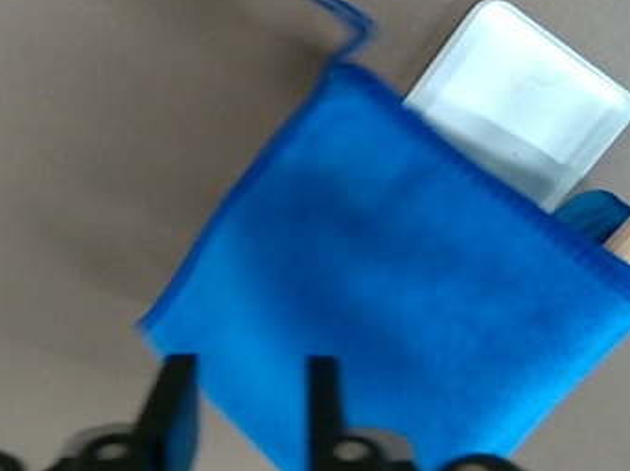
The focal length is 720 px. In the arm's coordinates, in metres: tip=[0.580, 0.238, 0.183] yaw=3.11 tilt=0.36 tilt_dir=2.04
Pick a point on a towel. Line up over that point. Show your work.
Towel: at (419, 297)
Spot straight below the gripper: (200, 137)
Gap right in the image ≈ 0.071 m
Gap up in the image ≈ -0.028 m
Image right, in the arm's axes = (cos(yaw), sin(yaw)) = (cos(3.11), sin(3.11)) = (-1.000, 0.032)
Image up, in the arm's axes = (-sin(yaw), cos(yaw)) = (-0.032, -1.000)
Move = gap right × image right + gap up × image up = 0.071 × (-1.000, 0.032) + (-0.028) × (-0.032, -1.000) = (-0.070, 0.030) m
New position = tip + move = (0.580, 0.238) + (-0.070, 0.030) = (0.510, 0.268) m
Length of the move = √((-0.070)² + 0.030²) = 0.076 m
Lined up already (within 0.02 m)? 0.076 ≥ 0.02, so no
